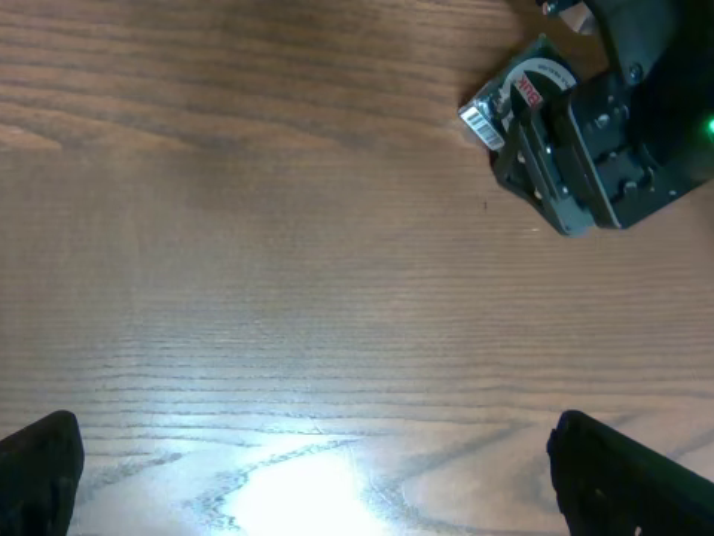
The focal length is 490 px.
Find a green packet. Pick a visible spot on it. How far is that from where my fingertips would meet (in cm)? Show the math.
Where the fingertips would meet: at (308, 440), depth ~ 9.5 cm
Green packet: at (539, 75), depth ~ 28.6 cm
Forward = object depth - fingertip depth = 28.6 - 9.5 = 19.1 cm
Right of the fingertips ~ 13.5 cm
Down from the fingertips ~ -14.9 cm
Total distance = sqrt(forward**2 + right**2 + down**2) = sqrt(19.1**2 + 13.5**2 + (-14.9)**2) = 27.7 cm
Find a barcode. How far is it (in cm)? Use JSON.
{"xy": [473, 116], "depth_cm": 29.5}
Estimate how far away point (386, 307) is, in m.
0.30
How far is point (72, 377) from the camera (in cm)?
28.2
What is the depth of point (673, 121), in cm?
19.6
